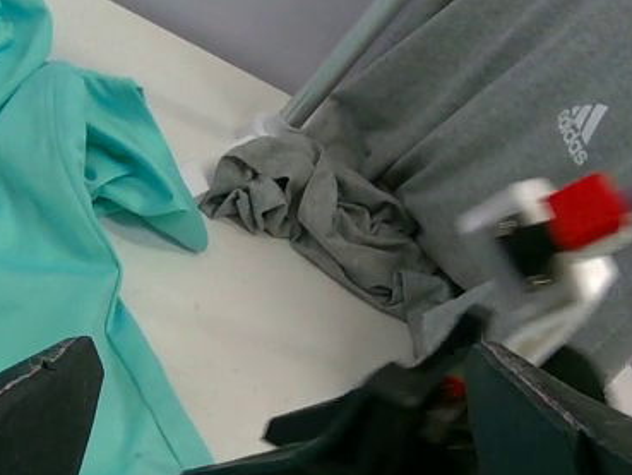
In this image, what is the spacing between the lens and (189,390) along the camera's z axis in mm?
415

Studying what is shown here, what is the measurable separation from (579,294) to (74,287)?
306 mm

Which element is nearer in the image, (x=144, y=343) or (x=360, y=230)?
(x=144, y=343)

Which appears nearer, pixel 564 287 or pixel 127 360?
pixel 564 287

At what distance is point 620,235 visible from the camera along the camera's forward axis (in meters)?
0.189

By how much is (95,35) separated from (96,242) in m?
0.282

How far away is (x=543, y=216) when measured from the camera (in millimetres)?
198

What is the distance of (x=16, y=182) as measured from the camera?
16.15 inches

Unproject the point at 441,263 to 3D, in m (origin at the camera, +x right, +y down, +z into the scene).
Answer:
(0.113, 0.024, 0.613)

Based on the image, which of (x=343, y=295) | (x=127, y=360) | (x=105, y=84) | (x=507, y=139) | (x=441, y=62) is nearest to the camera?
(x=127, y=360)

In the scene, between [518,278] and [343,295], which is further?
[343,295]

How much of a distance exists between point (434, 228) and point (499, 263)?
401 mm

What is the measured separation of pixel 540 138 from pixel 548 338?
12.87 inches

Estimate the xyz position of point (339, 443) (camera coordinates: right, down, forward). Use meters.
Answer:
(0.007, 0.062, 0.201)

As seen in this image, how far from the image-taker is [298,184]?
56.8cm

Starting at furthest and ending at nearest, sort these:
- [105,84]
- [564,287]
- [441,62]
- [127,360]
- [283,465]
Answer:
[441,62] → [105,84] → [127,360] → [283,465] → [564,287]

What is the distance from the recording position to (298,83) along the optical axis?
778 mm

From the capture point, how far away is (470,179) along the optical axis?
0.563 m

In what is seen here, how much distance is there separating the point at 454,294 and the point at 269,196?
0.197m

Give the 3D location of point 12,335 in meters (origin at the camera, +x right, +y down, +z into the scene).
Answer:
(-0.168, 0.054, 0.367)

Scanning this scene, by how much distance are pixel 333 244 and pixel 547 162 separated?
0.181 m

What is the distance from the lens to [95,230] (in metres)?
0.408

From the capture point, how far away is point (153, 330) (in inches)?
16.92
